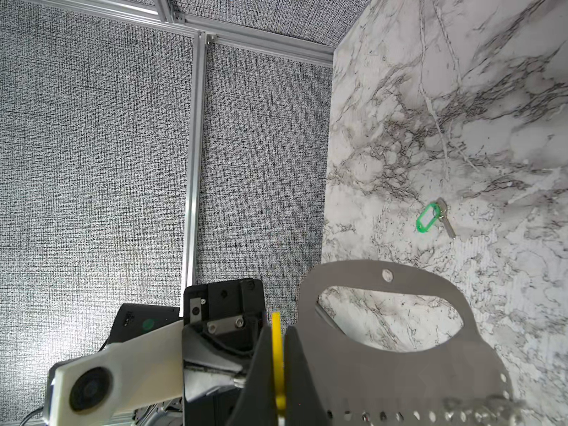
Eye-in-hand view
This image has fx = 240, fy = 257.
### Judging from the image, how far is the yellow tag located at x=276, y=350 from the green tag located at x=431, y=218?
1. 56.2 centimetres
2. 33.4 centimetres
2

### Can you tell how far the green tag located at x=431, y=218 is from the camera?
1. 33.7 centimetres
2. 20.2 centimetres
1

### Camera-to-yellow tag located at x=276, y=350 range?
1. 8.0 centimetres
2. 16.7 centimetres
1

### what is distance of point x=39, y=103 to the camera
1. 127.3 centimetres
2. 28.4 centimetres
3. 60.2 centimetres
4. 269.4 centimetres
3

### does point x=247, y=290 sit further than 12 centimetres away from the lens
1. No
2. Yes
2

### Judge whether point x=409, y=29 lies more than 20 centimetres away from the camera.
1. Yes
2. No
1

